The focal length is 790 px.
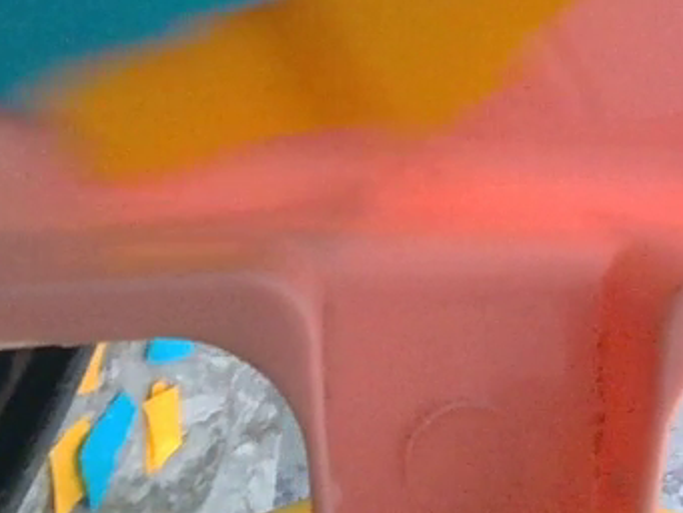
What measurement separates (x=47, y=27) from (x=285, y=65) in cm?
2.4

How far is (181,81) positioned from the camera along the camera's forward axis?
3.38 inches

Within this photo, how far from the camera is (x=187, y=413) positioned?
663 mm

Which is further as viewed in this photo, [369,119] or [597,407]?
[369,119]

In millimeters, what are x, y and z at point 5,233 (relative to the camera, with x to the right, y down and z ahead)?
(-28, -2, 70)

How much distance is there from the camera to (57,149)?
8.5 centimetres

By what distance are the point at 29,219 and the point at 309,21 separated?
3.4 cm

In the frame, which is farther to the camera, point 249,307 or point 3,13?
point 3,13

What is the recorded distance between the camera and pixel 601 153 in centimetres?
8.1

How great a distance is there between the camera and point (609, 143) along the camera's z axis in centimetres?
8.2

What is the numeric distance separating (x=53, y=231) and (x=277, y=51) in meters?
0.030

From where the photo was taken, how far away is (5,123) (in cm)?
8.5

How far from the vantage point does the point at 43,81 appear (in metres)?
0.086

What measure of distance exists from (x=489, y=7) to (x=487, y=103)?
0.40 inches

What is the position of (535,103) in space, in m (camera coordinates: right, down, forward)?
(0.021, -0.017, 0.083)

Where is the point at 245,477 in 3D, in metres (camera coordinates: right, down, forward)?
(-0.090, 0.212, 0.777)

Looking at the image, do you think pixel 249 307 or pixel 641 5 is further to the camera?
pixel 641 5

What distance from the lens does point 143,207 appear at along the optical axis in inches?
3.11

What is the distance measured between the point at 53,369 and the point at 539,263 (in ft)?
0.215

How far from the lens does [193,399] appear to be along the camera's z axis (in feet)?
2.204
